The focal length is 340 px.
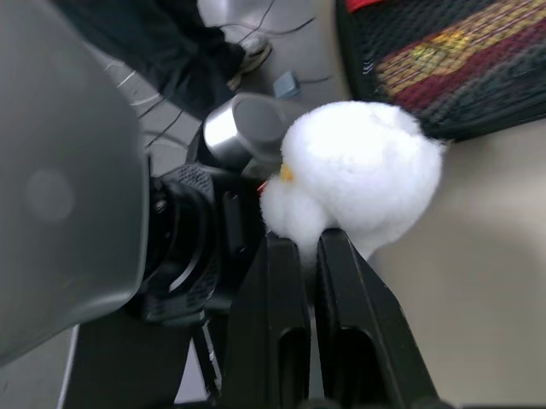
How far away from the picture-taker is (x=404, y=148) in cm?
7.9

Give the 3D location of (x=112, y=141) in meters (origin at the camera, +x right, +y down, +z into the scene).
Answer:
(-0.040, -0.016, 0.086)

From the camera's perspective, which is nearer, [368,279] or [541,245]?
[368,279]

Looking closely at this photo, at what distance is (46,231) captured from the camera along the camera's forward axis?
0.074 metres

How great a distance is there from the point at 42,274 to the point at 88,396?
0.213ft

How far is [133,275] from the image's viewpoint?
9.1 centimetres

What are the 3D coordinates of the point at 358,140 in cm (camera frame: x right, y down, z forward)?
(2.1, -1.5, 7.9)

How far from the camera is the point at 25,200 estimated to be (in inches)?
2.76

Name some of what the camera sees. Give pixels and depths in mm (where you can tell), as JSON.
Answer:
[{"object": "fluffy white ball charm", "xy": [358, 174], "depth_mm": 77}, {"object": "table tennis paddle", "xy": [362, 3]}]

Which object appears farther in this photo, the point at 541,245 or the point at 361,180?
the point at 541,245

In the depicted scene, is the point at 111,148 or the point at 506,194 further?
the point at 506,194

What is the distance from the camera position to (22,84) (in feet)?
0.222

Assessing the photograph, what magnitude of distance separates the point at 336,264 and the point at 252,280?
1.8cm

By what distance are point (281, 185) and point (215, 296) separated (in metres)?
0.043

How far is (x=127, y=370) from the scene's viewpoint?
0.124m

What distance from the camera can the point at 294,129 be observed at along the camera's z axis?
8.8cm

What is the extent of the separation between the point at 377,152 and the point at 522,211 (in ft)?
0.299

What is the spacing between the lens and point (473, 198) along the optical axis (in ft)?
0.451
